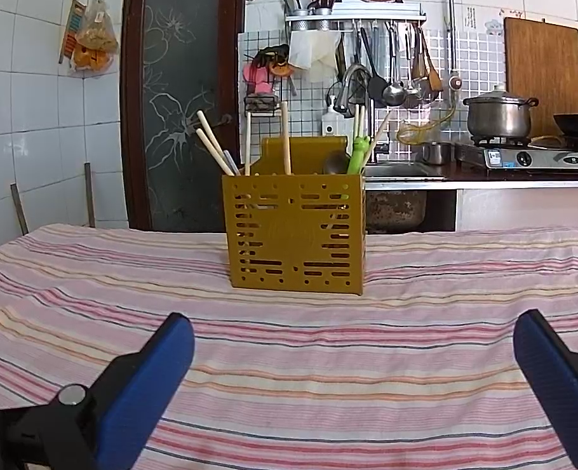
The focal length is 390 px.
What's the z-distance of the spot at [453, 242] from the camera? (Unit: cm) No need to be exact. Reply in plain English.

Looking through the camera, the spot at [453, 242] is about 51 cm away.

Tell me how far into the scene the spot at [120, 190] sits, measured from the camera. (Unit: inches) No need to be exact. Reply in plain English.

Seen from the camera, the spot at [120, 190] lies at a depth of 74 in.

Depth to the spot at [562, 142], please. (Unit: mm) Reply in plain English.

Seen from the camera, the spot at [562, 142] lies at a depth of 1352 mm.

